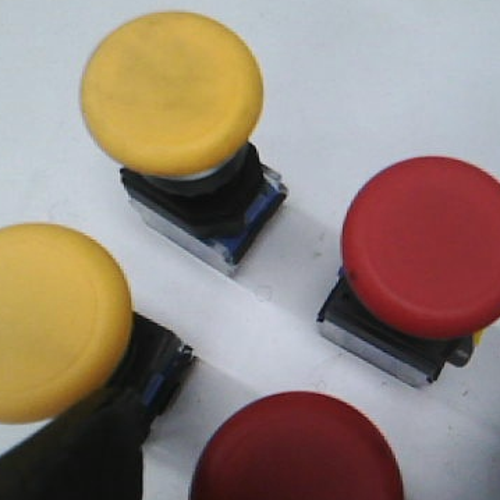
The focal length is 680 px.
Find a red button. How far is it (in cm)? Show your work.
Pixel: (433, 233)
Endpoints: (435, 158), (435, 337)
Span in pixels = 337 − 158 = 179 px
Real span ≈ 3.7 cm
Depth = focal length × real span ÷ span in pixels = 680 × 3.7 ÷ 179 = 14.1 cm
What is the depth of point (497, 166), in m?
0.225
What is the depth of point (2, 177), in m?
0.215
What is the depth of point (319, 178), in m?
0.221
